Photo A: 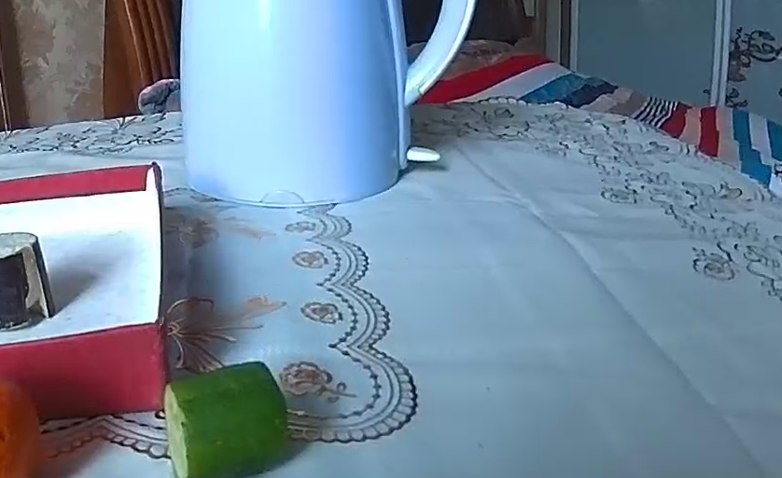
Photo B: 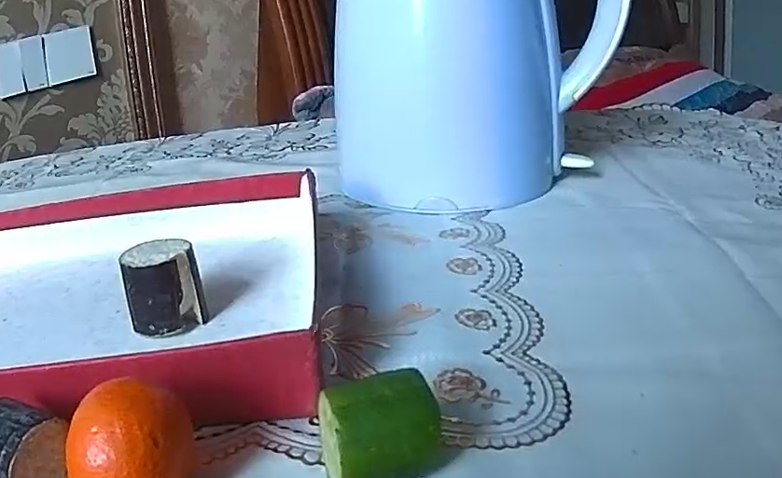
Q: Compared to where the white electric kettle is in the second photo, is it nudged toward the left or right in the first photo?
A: left
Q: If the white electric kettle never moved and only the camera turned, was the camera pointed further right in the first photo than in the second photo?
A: yes
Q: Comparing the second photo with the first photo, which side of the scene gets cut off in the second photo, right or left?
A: right
